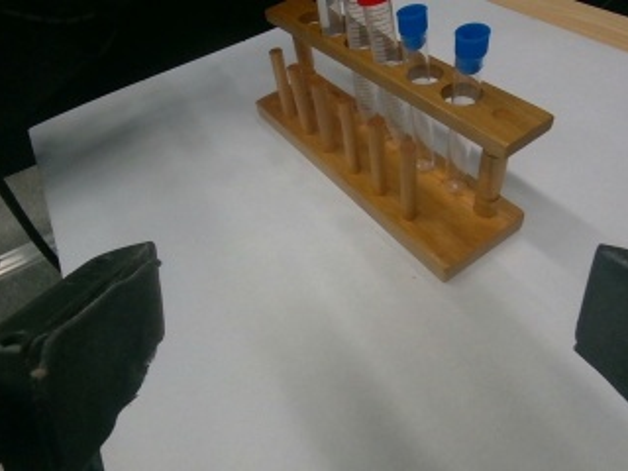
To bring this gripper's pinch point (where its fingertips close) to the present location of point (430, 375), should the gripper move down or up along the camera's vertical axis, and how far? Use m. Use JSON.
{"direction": "down", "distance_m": 0.066}

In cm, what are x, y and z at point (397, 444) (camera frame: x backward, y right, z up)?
(-20.1, 4.0, -9.9)

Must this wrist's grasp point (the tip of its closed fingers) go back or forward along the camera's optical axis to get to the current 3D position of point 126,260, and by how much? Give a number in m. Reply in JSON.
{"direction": "back", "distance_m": 0.033}

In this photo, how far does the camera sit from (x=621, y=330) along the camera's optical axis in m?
0.075

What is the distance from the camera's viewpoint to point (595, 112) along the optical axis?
32.8 cm

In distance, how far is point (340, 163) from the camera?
1.033 feet

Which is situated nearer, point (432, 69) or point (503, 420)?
point (503, 420)

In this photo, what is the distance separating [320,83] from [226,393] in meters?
0.207

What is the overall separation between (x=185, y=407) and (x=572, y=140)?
1.051ft

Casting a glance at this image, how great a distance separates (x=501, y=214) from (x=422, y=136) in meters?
0.071

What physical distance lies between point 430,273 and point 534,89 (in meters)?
0.216

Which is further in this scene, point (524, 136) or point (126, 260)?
point (524, 136)

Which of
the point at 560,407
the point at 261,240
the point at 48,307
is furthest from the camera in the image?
the point at 261,240

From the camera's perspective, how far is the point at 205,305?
27.1cm

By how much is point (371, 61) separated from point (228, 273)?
0.540ft

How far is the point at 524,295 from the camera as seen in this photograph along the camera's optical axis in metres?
0.240

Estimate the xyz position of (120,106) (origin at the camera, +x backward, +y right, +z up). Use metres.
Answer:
(-0.450, -0.202, 0.135)

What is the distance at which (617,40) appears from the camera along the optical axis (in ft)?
1.379

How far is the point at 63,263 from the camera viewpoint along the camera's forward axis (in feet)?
1.037

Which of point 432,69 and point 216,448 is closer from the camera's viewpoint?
point 216,448

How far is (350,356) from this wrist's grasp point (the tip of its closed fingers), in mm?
136

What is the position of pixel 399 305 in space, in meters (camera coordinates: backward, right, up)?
(-0.249, 0.050, -0.041)

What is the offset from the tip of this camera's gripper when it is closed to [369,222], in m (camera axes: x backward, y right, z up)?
(-0.181, 0.027, 0.015)

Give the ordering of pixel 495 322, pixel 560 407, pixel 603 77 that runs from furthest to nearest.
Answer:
pixel 603 77
pixel 495 322
pixel 560 407

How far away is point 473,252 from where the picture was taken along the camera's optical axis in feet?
0.813

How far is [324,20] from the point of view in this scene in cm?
29.6

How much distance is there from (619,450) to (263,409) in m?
0.166
